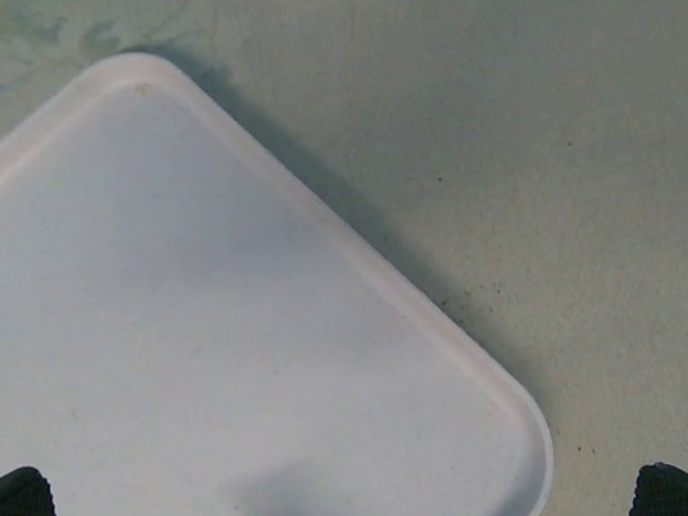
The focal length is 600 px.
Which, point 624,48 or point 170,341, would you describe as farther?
point 624,48

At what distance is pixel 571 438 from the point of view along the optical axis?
21.8 centimetres

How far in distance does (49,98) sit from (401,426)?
0.754 feet

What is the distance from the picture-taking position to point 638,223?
0.242 meters

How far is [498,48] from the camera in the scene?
0.275 m

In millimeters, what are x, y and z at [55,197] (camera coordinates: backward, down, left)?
(-272, -27, 132)

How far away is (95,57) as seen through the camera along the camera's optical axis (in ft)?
0.981

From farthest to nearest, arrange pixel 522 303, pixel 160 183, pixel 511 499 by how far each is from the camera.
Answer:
pixel 160 183 → pixel 522 303 → pixel 511 499

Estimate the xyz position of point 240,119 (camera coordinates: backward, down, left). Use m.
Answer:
(-0.278, -0.063, 0.048)

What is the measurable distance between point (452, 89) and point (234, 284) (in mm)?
129

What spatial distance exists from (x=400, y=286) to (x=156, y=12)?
19.0 cm

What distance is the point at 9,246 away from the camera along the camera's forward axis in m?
0.266

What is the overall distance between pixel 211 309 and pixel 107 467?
75 millimetres

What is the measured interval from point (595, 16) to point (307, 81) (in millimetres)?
133

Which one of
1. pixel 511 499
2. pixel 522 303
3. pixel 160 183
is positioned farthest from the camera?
pixel 160 183

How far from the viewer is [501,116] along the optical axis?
264 mm

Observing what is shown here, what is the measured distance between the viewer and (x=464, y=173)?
257 mm

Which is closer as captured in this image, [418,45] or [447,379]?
[447,379]

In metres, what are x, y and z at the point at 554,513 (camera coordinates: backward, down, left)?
(-0.210, 0.092, -0.076)

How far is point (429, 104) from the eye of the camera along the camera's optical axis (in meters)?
0.269

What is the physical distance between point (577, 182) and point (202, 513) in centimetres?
20.0

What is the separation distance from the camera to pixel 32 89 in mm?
297

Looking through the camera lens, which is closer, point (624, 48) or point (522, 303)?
point (522, 303)
